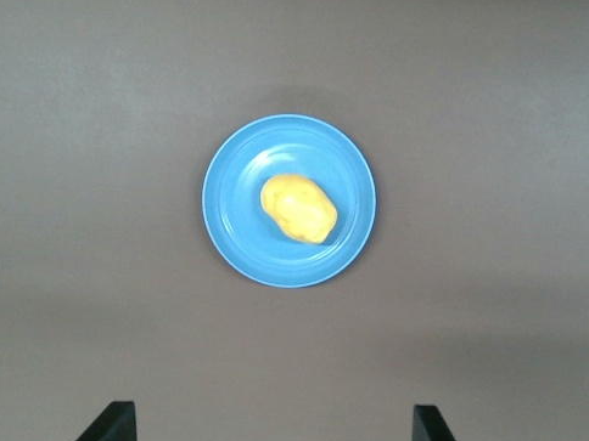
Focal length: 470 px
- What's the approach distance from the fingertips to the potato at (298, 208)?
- 36.0 cm
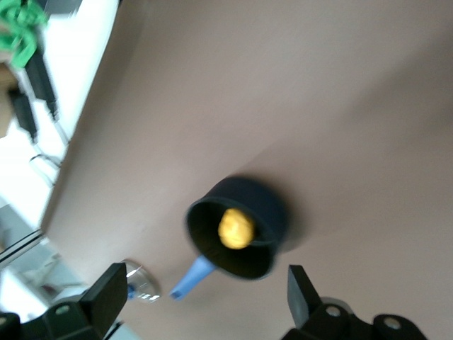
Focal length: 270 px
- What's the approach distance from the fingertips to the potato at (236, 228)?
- 28.8 cm
